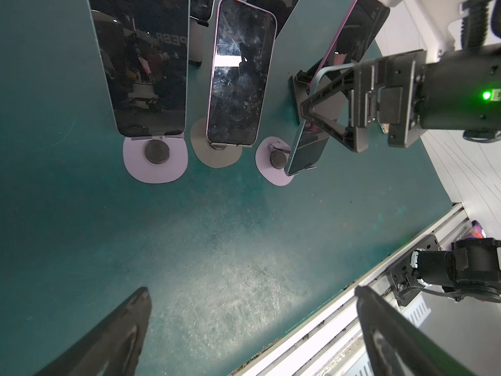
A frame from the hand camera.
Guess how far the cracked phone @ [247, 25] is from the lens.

approx. 234 mm

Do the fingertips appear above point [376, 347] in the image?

yes

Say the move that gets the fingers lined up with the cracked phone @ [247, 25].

left by 2 mm / up by 126 mm

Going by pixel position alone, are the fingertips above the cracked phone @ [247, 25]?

no

